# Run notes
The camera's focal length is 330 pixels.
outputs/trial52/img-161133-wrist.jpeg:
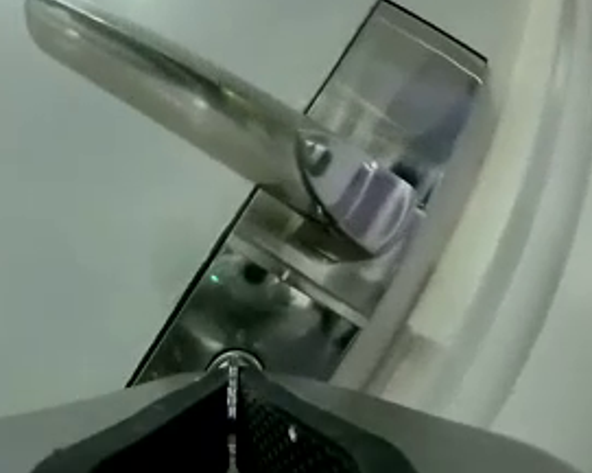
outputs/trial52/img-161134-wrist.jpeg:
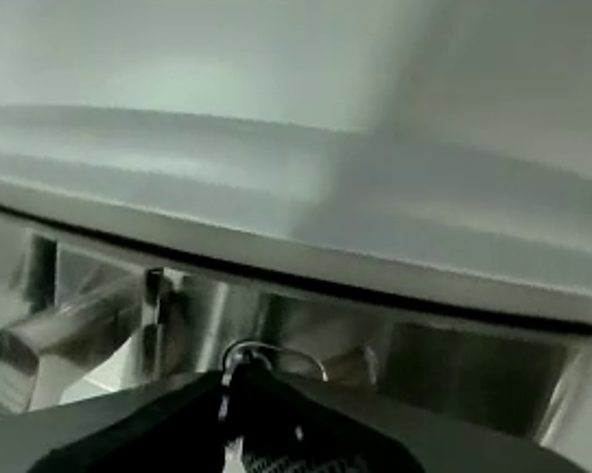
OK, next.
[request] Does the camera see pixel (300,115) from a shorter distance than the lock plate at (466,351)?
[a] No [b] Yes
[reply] b
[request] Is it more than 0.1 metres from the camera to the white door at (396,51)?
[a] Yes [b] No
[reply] b
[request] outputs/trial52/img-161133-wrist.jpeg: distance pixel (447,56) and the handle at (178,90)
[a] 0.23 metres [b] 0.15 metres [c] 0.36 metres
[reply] b
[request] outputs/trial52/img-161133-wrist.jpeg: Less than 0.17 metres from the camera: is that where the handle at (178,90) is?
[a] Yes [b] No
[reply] a
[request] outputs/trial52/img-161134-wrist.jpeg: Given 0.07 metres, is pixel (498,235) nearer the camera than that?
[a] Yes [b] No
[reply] b
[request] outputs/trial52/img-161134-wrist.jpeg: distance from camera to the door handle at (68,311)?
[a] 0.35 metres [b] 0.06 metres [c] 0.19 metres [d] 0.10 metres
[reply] d
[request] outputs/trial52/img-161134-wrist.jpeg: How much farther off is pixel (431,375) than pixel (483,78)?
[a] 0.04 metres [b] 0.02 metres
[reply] a
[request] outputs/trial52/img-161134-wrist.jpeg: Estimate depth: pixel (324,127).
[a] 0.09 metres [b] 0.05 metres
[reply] a
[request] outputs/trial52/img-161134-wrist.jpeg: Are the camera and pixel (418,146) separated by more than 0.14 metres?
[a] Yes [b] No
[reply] b
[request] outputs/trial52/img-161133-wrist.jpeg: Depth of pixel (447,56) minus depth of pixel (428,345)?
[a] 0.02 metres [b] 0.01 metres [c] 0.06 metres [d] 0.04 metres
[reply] d
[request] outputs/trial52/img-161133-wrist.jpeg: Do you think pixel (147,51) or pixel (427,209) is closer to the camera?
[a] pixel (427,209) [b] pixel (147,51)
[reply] b
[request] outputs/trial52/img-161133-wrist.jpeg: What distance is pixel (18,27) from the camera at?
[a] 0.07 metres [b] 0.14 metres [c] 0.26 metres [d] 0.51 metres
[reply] b
